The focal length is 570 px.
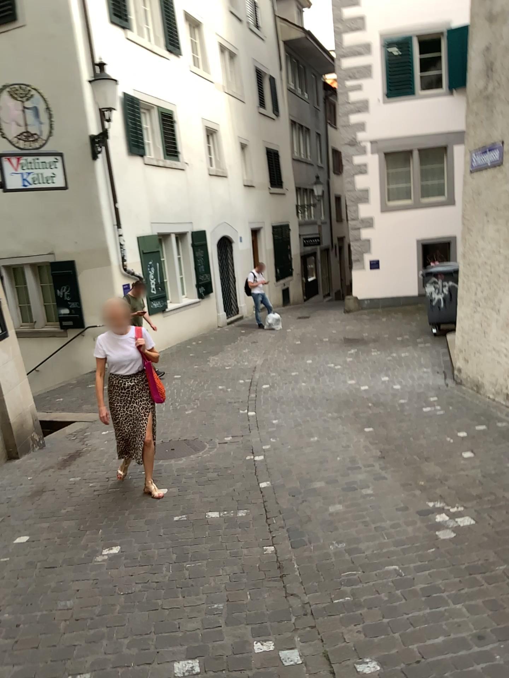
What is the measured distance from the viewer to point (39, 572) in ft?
10.9

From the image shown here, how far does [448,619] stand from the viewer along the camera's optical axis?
2.49 metres

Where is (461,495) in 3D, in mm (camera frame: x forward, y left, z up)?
(3803, -1382, -1064)

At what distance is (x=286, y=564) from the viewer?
10.5 ft

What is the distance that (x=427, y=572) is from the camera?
114 inches

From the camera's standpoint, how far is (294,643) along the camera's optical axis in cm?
247

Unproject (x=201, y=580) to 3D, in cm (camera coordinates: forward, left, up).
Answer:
(308, 29, -132)

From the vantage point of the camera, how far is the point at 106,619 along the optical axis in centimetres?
276

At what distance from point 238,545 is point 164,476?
60.5 inches

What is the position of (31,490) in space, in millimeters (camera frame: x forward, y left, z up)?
(4859, 1920, -1314)

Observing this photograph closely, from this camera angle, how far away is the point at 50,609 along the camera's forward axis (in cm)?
290

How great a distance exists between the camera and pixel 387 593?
9.06 feet

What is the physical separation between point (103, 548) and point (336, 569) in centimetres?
149

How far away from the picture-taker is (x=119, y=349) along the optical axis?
4.48 metres
